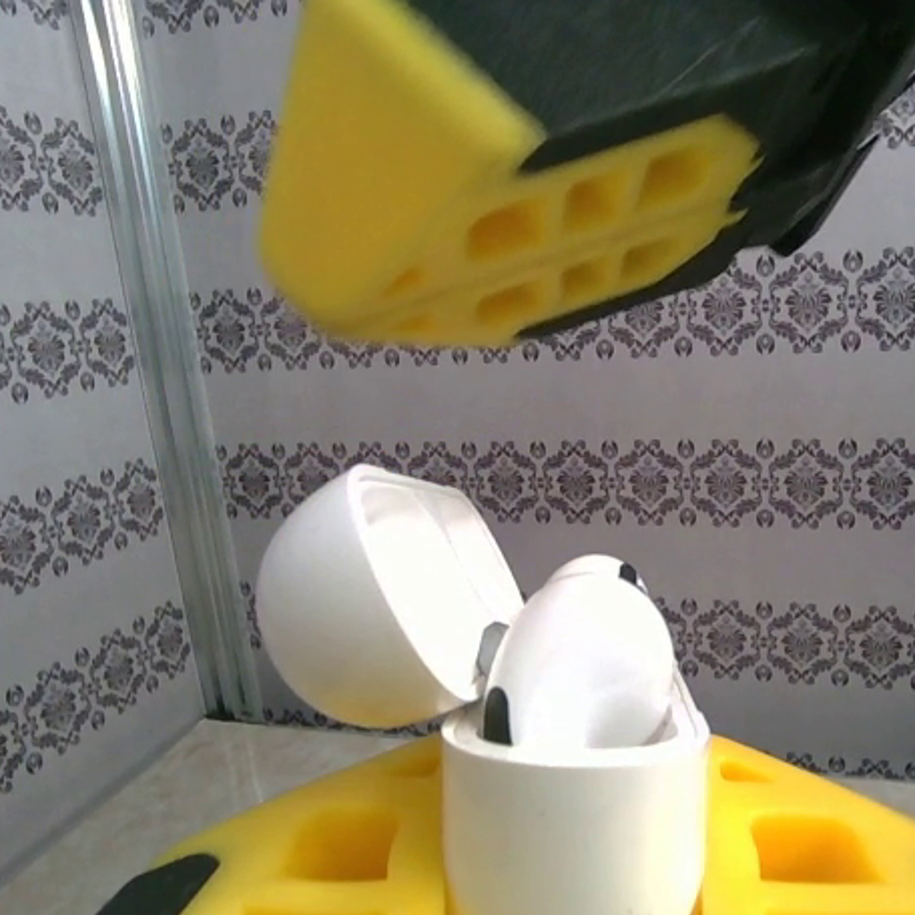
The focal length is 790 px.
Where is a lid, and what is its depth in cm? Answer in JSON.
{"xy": [404, 611], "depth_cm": 6.4}
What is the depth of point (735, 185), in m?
0.109
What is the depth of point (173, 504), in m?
0.706
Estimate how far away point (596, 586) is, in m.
0.065
